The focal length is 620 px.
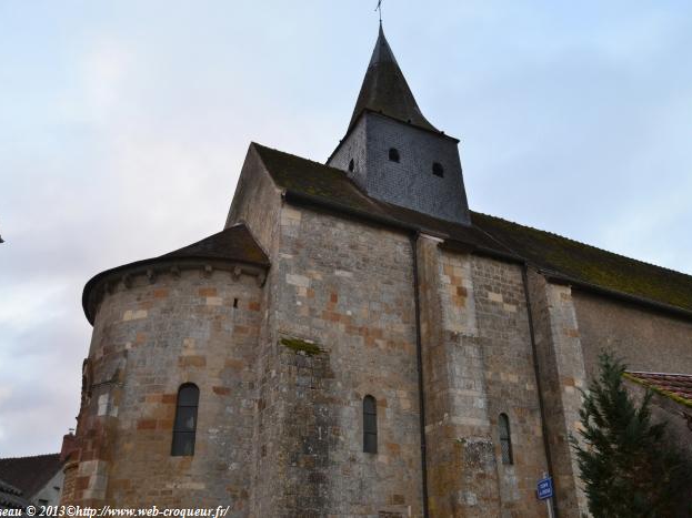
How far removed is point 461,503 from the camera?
457 inches

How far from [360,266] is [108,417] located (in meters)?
6.16

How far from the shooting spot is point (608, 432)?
915 centimetres

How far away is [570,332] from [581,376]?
1.12 metres

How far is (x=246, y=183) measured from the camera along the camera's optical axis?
694 inches

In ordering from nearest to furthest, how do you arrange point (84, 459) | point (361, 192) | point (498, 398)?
point (84, 459) → point (498, 398) → point (361, 192)

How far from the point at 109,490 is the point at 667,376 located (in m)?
10.2

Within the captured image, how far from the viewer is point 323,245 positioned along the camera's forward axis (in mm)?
13986

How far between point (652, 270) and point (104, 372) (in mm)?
19674

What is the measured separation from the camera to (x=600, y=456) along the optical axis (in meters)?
9.33

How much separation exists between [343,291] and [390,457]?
11.9 feet

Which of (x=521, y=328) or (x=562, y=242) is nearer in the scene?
(x=521, y=328)

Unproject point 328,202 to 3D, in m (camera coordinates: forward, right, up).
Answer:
(14.25, -0.41, 1.31)

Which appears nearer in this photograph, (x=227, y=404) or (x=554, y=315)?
(x=227, y=404)

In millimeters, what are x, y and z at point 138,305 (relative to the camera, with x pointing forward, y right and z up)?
(13567, -4553, -1021)

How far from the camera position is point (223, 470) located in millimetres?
12077

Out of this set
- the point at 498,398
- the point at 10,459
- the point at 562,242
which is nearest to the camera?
the point at 498,398

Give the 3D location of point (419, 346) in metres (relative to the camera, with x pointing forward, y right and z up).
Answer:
(14.00, 1.66, -1.99)

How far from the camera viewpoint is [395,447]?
1269cm

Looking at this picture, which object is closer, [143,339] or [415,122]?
[143,339]

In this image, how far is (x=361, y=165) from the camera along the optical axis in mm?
18045

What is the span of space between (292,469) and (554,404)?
21.7ft

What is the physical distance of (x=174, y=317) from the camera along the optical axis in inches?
523
